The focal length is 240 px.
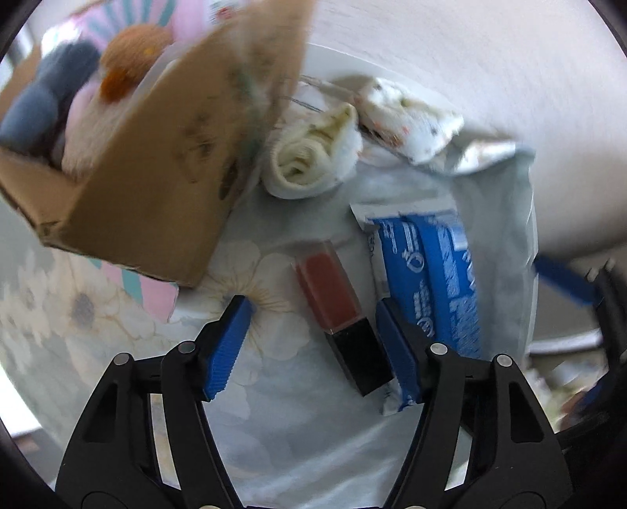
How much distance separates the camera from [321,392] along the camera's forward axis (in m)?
0.13

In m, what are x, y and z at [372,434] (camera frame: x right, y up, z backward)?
(0.038, -0.132, -0.119)

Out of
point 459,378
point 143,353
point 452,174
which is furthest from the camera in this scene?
point 452,174

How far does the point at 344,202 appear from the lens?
0.16 meters

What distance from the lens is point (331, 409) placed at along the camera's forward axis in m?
0.12

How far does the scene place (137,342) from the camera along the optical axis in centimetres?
11.5

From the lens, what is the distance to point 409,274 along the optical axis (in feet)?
0.43

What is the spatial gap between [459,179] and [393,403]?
6.85 inches

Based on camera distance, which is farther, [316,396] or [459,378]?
[316,396]

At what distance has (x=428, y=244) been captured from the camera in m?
0.13

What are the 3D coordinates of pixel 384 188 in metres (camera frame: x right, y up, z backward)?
(0.047, 0.033, -0.158)

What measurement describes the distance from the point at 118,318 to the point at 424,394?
0.18m

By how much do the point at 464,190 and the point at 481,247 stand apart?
0.157 feet

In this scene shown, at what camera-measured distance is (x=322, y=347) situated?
0.14 meters

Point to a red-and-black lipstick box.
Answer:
[341,313]

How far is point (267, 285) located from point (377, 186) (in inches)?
3.81

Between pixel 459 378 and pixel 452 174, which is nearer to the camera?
pixel 459 378

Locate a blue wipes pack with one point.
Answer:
(431, 282)

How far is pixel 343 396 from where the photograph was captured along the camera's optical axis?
128 mm
